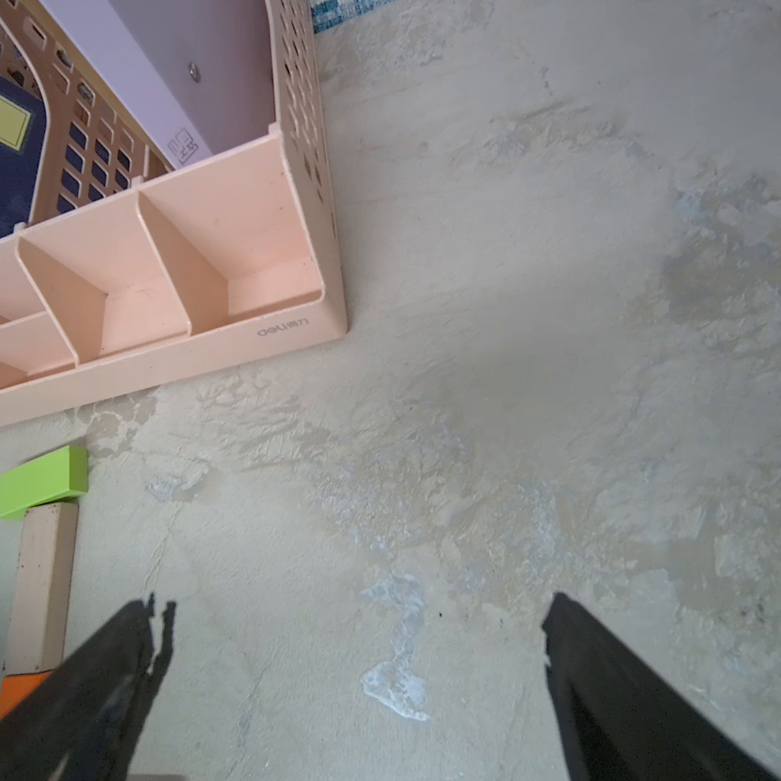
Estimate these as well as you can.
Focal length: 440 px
- claw alignment to the orange block at (15, 685): 19.4 cm left, then 16.9 cm down
- the green block at (49, 478) from gripper fingertips: 28.0 cm
- forward end effector travel left to the orange block at (15, 685): 9.1 cm
